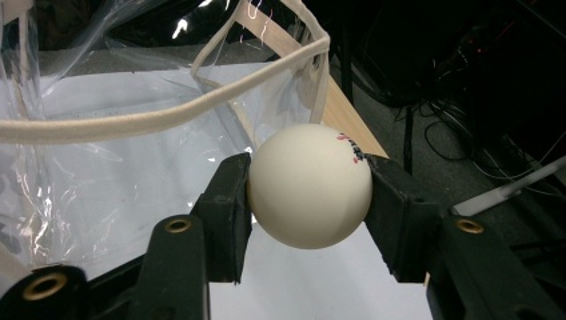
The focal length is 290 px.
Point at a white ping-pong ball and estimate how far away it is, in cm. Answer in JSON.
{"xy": [309, 183], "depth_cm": 8.0}
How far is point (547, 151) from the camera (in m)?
1.37
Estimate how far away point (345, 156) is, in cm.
8.4
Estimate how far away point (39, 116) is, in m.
0.33
